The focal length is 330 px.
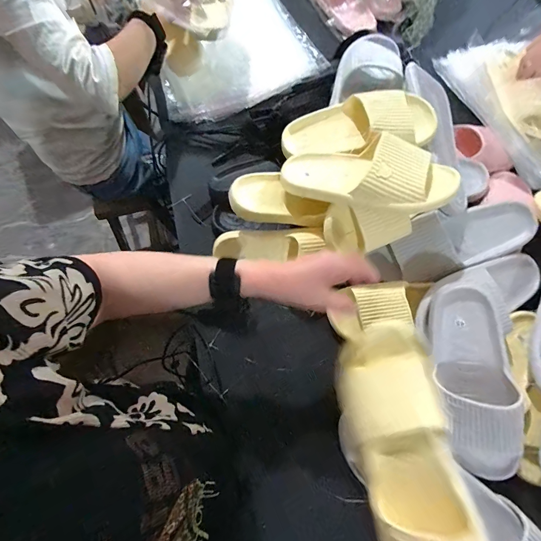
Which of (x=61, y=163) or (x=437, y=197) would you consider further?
(x=61, y=163)

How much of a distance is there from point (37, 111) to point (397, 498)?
976 millimetres

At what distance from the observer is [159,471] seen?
0.252m

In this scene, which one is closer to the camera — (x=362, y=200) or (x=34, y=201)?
(x=362, y=200)

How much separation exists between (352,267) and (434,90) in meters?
0.469

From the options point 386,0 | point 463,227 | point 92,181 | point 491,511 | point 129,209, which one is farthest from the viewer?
point 129,209

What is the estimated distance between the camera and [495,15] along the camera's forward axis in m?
0.855

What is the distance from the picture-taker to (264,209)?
536 mm

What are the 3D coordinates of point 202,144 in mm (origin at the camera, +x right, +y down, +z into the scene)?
(-148, -272, 725)

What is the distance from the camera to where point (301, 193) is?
0.523 metres

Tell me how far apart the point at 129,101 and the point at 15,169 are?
3.851ft

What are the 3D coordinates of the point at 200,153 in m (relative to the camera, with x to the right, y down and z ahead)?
(-0.152, -0.252, 0.721)

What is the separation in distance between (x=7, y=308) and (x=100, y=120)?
76.3 cm

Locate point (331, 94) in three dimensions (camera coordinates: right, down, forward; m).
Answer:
(0.111, -0.320, 0.608)

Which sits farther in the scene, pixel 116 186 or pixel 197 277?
pixel 116 186

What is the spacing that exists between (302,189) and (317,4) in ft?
2.120

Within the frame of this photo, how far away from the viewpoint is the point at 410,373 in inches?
15.17

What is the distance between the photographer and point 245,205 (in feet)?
1.726

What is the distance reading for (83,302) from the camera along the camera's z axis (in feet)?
0.989

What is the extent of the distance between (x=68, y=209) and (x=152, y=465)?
1.743m

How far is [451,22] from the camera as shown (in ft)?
2.744

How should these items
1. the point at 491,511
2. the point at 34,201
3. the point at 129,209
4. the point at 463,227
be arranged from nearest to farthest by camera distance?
the point at 491,511, the point at 463,227, the point at 129,209, the point at 34,201

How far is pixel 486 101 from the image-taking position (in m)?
0.713
